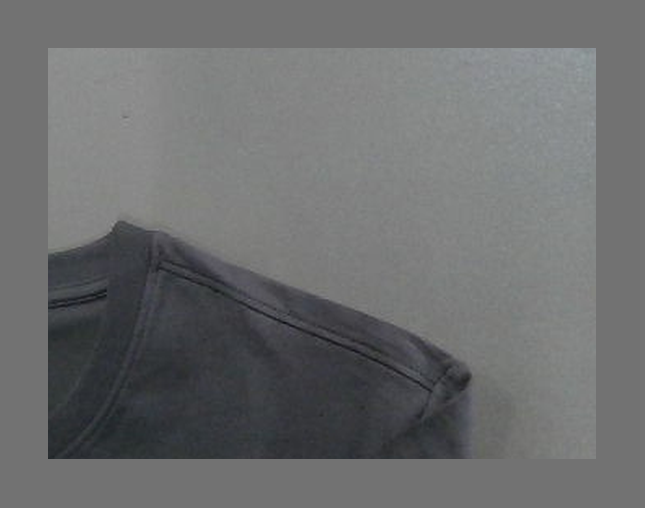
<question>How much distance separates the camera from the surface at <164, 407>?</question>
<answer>314 millimeters</answer>
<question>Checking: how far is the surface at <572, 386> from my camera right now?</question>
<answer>281 millimeters</answer>
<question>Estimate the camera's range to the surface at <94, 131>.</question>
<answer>339 millimeters</answer>
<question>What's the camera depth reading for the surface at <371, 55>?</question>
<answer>313 millimeters</answer>
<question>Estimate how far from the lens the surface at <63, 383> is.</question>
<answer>327 millimeters</answer>
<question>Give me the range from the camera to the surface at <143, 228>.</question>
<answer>328 millimeters</answer>
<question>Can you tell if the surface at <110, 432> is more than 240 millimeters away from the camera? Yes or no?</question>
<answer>yes</answer>
